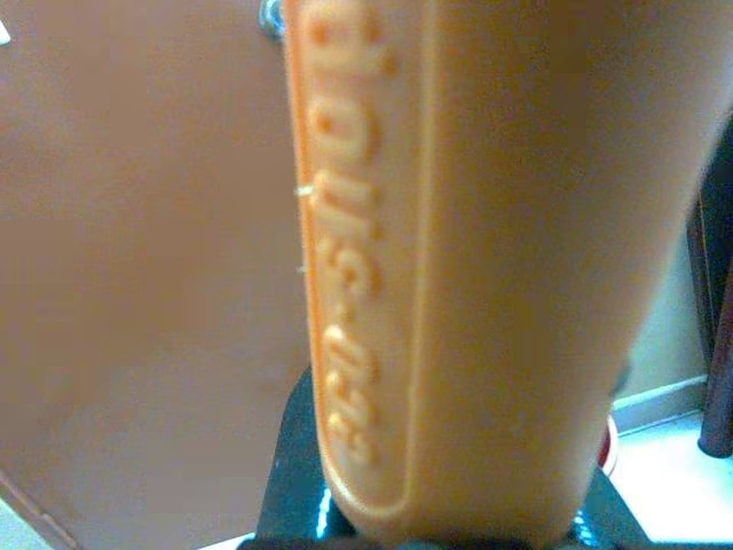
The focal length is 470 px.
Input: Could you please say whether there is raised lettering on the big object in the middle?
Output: Yes, there is.
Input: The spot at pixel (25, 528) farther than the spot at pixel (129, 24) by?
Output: 34.5cm
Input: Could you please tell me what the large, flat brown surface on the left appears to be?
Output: It appears to be a brown door or a similar flat panel.
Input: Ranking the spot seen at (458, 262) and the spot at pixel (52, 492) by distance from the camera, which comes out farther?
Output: The spot at pixel (52, 492)
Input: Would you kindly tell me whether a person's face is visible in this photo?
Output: No, there isn't one.
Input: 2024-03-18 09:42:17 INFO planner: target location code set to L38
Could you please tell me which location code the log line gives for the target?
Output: The log line gives the target location code as L38.
